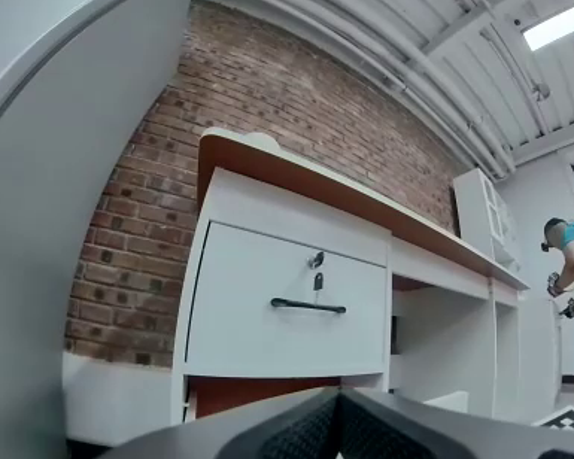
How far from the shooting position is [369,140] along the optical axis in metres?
1.366

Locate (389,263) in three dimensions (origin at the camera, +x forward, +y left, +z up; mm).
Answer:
(370, -182, -56)

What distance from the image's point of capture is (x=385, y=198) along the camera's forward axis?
0.332 meters

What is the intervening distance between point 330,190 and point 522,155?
10.776ft

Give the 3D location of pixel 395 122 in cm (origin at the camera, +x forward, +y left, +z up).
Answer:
(161.7, -80.5, 87.5)

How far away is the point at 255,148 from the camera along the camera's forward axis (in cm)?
27.4

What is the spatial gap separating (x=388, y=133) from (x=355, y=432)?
5.834ft

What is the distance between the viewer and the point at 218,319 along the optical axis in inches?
9.69

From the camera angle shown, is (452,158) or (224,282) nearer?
(224,282)

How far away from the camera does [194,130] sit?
0.923 meters

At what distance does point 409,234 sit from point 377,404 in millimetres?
395

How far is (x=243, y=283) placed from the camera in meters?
0.271

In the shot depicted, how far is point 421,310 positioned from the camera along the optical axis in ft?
2.412

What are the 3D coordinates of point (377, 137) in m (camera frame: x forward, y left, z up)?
(1.425, -0.578, 0.636)

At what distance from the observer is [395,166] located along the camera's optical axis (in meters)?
1.408

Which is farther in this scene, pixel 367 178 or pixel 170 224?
pixel 367 178

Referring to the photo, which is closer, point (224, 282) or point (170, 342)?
point (224, 282)

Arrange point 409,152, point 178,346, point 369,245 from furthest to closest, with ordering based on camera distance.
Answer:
point 409,152 → point 369,245 → point 178,346

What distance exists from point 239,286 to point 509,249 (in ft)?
7.409

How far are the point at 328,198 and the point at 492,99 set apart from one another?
8.943 ft

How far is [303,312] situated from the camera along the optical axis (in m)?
0.284

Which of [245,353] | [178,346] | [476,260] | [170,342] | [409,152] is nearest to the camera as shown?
[178,346]

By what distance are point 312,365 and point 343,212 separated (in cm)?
24.4
